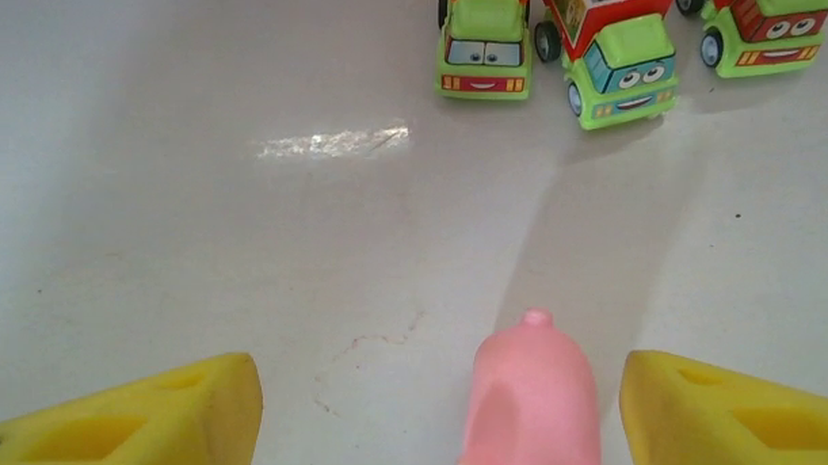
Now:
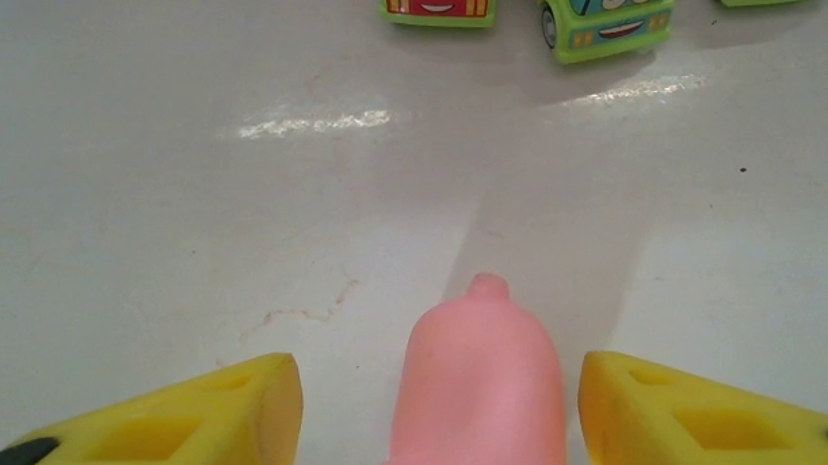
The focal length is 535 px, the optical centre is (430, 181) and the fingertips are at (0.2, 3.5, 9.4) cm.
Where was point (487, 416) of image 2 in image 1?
[541, 418]
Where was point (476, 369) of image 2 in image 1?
[531, 382]
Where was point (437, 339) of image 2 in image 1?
[498, 358]
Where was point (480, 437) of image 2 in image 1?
[537, 433]
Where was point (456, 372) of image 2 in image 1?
[516, 384]
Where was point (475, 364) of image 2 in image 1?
[530, 378]
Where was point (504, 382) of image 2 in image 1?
[554, 393]
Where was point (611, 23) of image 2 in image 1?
[626, 99]
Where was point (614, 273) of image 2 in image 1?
[636, 304]
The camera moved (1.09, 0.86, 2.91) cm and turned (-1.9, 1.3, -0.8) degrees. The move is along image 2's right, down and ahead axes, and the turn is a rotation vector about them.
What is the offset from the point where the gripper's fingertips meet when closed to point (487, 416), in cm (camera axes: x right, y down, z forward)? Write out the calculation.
Same point in image 1: (541, 418)
Lens distortion: small
With the camera's turn undone = (541, 418) rotated by (1.9, -1.3, 0.8) degrees = (524, 398)
Shift in x = 524 - 487 = 37 px
Pixels from centre = 524 - 430 = 94 px
Depth = (focal length * move right - pixels from centre * move ahead) / shift = (535 * 1.09 - 94 * 2.91) / 37 = (583.15 - 273.54) / 37 = 309.61 / 37 = 8.4 cm
Right of the camera = (x - centre x) * depth / focal length = (487 - 430) * 8.4 / 535 = 0.9 cm
Down from the camera = (y - centre y) * depth / focal length = (416 - 181) * 8.4 / 535 = 3.7 cm
Offset = (right, down, depth) - fingertips = (0.9, 3.7, 8.4) - (0.2, 3.5, 9.4) = (0.7, 0.2, -1.0) cm
If I closed now, would that point be between the fingertips? yes
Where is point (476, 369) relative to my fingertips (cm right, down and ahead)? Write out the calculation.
Same point in image 1: (531, 382)
Lens distortion: small
With the camera's turn undone = (531, 382) rotated by (1.9, -1.3, 0.8) degrees = (515, 363)
Shift in x = 515 - 476 = 39 px
Pixels from centre = 515 - 430 = 85 px
Depth = (focal length * move right - pixels from centre * move ahead) / shift = (535 * 1.09 - 85 * 2.91) / 39 = (583.15 - 247.35) / 39 = 335.8 / 39 = 8.6 cm
Right of the camera = (x - centre x) * depth / focal length = (476 - 430) * 8.6 / 535 = 0.7 cm
Down from the camera = (y - centre y) * depth / focal length = (369 - 181) * 8.6 / 535 = 3.0 cm
Offset = (right, down, depth) - fingertips = (0.7, 3.0, 8.6) - (0.2, 3.5, 9.4) = (0.5, -0.5, -0.8) cm
If I closed now, would that point be between the fingertips? yes
